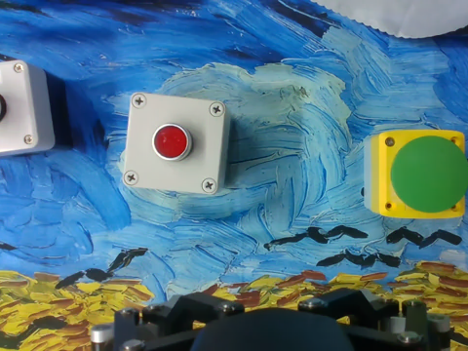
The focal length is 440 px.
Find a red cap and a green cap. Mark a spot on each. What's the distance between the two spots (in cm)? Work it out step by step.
Red cap: at (175, 143), depth ≈ 32.9 cm
Green cap: at (427, 173), depth ≈ 34.2 cm
Gap across the image ≈ 19.3 cm
Depth gap = 34.2 - 32.9 = 1.3 cm
Distance = √(gap across the image² + depth gap²) = √(19.3² + 1.3²) = 19.3 cm
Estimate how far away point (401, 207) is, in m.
0.360
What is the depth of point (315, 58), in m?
0.424
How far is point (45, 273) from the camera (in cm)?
41.9
